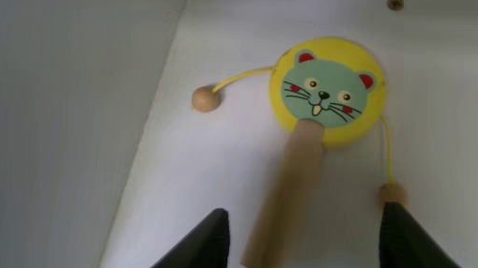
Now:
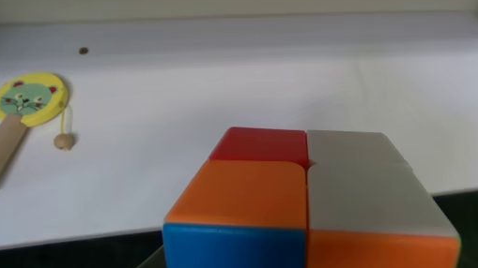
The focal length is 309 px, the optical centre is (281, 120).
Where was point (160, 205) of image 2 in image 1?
out of view
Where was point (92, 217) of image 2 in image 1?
out of view
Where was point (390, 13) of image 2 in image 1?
out of view
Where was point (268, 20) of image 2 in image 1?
out of view
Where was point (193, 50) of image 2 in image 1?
out of view
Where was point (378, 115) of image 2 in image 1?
out of view
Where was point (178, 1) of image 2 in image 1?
out of view
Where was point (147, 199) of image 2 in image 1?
out of view
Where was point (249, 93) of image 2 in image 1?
out of view
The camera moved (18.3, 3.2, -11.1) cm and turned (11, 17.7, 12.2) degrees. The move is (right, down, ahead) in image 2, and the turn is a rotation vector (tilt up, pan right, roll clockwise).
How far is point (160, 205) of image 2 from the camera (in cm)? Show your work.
In image 1: out of view, so can't triangulate
Depth by eye ≈ 22.5 cm
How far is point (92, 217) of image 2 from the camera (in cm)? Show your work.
In image 1: out of view, so can't triangulate
Depth by eye ≈ 21.6 cm
